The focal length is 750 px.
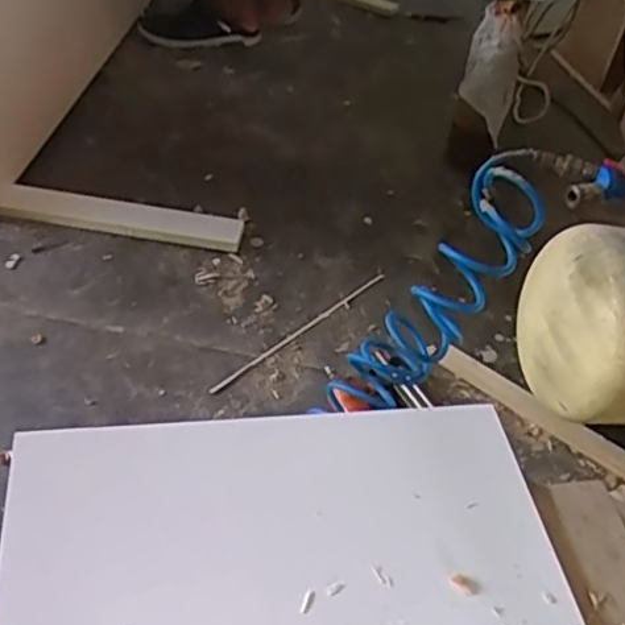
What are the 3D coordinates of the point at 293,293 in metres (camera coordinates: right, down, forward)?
(-0.027, -0.027, 1.074)

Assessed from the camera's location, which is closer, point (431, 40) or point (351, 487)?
point (351, 487)

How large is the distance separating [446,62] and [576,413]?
33.15 inches

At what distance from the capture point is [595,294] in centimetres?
79.0

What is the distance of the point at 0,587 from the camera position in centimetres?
49.2

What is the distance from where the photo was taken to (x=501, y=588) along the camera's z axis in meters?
0.532

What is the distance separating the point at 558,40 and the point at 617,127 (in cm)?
21.5

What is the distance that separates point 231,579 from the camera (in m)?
0.515

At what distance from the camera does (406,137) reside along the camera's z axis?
1333mm

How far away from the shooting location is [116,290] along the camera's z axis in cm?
103.1

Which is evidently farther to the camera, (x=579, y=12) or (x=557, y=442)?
(x=579, y=12)

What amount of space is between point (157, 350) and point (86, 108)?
0.498 meters

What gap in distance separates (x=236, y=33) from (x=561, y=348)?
913mm

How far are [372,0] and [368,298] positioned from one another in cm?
85.4

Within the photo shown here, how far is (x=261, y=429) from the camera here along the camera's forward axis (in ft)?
1.985

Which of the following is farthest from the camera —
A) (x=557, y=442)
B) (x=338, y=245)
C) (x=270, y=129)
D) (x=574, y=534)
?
(x=270, y=129)

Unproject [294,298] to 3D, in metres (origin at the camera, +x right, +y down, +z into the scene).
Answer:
(-0.025, -0.020, 1.068)

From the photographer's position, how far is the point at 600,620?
53.6 cm

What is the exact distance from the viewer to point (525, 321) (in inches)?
36.46

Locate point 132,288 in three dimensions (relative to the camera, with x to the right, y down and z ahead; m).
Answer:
(-0.250, -0.034, 1.039)

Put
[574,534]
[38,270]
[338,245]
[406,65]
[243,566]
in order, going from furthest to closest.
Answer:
1. [406,65]
2. [338,245]
3. [38,270]
4. [574,534]
5. [243,566]

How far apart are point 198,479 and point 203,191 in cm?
70.4

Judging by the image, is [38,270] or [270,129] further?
[270,129]
